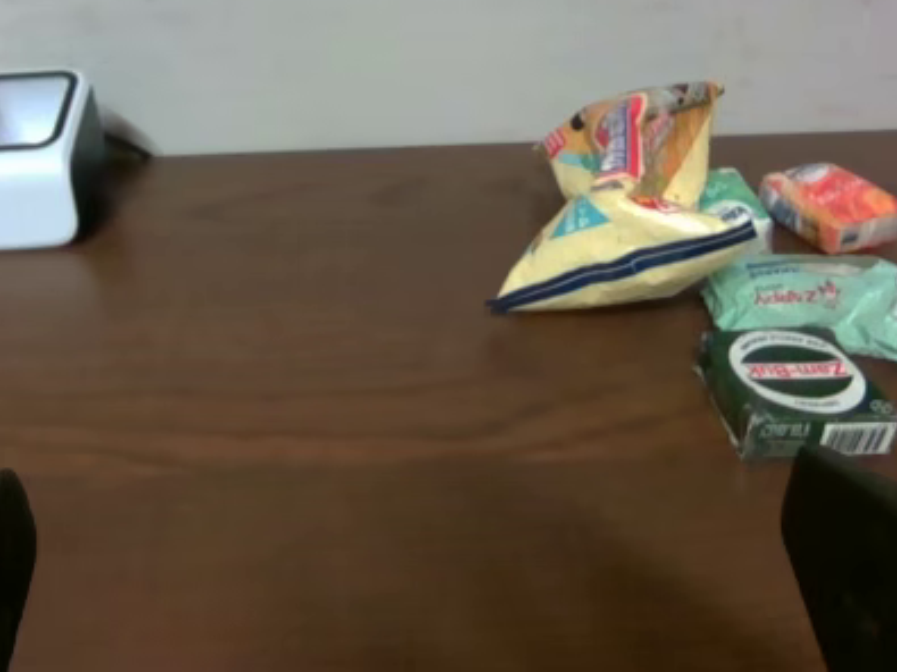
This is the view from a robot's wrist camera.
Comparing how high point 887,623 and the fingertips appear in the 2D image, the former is lower.
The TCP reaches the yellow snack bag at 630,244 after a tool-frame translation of 4.6 inches right, 3.0 inches down and 10.6 inches forward.
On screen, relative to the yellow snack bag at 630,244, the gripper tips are lower.
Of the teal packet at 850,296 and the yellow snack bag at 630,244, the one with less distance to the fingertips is the yellow snack bag.
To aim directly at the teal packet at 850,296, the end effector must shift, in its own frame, down.
